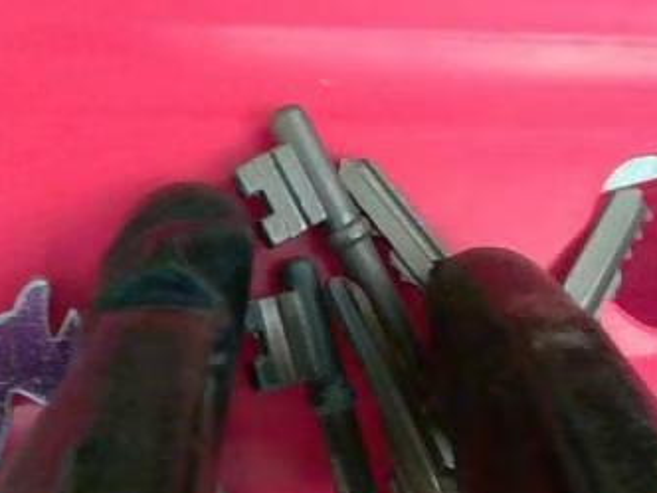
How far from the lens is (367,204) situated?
0.358 feet

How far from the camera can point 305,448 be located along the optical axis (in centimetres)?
10.8

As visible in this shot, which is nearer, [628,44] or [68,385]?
[68,385]

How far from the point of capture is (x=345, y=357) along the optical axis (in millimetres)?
108

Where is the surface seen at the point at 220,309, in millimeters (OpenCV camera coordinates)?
(-11, 6, 79)

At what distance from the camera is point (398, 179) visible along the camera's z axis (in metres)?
0.12

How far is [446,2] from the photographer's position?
0.367ft

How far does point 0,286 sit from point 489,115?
71mm

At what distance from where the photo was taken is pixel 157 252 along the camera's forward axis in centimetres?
8.6

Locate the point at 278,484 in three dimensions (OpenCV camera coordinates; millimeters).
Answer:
(-7, 32, 107)

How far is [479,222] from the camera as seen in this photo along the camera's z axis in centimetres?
11.5

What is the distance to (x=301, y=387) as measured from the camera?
0.11 meters

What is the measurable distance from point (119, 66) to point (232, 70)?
0.60 inches

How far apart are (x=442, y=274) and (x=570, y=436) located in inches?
1.57

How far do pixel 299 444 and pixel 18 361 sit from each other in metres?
0.04

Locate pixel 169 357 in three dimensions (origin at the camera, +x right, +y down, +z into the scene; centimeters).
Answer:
(-1.4, 0.9, 6.8)

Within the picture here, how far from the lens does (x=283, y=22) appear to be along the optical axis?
0.357 ft

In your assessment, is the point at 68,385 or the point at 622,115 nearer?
the point at 68,385

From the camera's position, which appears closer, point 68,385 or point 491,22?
point 68,385

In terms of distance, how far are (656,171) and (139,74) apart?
76 mm

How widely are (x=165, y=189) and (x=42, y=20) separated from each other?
2.7cm
